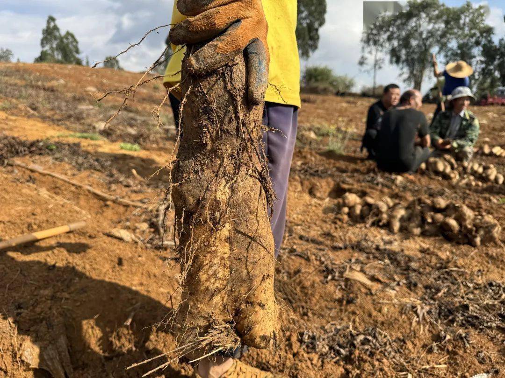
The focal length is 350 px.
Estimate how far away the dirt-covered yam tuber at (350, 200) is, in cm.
375.2
